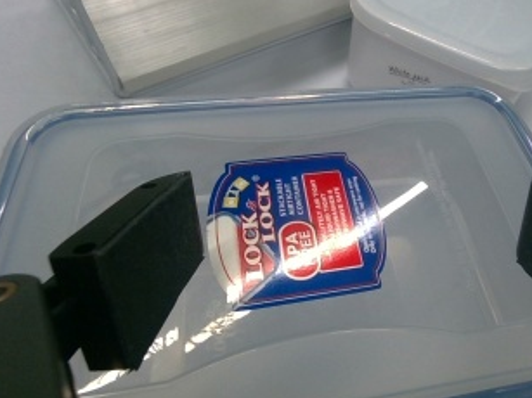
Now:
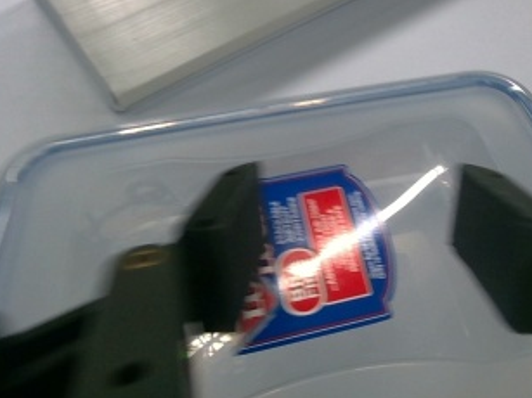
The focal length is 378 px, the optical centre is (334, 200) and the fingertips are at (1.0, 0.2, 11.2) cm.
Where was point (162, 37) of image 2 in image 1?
[171, 31]
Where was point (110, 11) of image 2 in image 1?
[122, 2]
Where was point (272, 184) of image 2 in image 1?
[277, 163]
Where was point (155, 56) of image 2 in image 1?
[163, 48]
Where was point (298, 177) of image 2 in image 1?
[301, 159]
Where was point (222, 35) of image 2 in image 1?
[229, 36]
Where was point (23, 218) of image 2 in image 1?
[32, 173]
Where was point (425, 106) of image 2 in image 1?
[419, 110]
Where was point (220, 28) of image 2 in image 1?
[228, 29]
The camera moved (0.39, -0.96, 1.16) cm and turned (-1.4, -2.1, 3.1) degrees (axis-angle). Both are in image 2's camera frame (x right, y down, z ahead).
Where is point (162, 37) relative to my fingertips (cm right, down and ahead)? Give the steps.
Same point in image 1: (171, 31)
Lens distortion: small
With the camera's turn undone = (171, 31) rotated by (1.4, 2.1, -3.1) degrees = (176, 31)
Shift in x = 176 - 162 = 14 px
Pixels from centre = 176 - 334 = -158 px
Depth = (focal length · move right - pixels from centre · move ahead) / shift = (378 · 0.39 - (-158) · 1.16) / 14 = (147.42 - (-183.28)) / 14 = 330.7 / 14 = 23.6 cm
Right of the camera ≈ -10.9 cm
Down from the camera ≈ -10.4 cm
Offset = (right, down, depth) - fingertips = (-10.9, -10.4, 23.6) - (1.0, 0.2, 11.2) = (-11.9, -10.6, 12.4) cm
Between the fingers? no
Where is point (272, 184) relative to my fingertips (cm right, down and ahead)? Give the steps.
Same point in image 1: (277, 163)
Lens distortion: small
With the camera's turn undone = (277, 163) rotated by (1.4, 2.1, -3.1) degrees = (289, 157)
Shift in y = 157 - 184 = -27 px
Pixels from centre = 157 - 200 = -43 px
Depth = (focal length · move down - pixels from centre · move ahead) / shift = (378 · (-0.96) - (-43) · 1.16) / (-27) = (-362.88 - (-49.88)) / (-27) = -313 / (-27) = 11.6 cm
Right of the camera = (x - centre x) · depth / focal length = (272 - 334) · 11.6 / 378 = -1.9 cm
Down from the camera = (y - centre y) · depth / focal length = (184 - 200) · 11.6 / 378 = -0.5 cm
Offset = (right, down, depth) - fingertips = (-1.9, -0.5, 11.6) - (1.0, 0.2, 11.2) = (-2.9, -0.7, 0.4) cm
Between the fingers? maybe
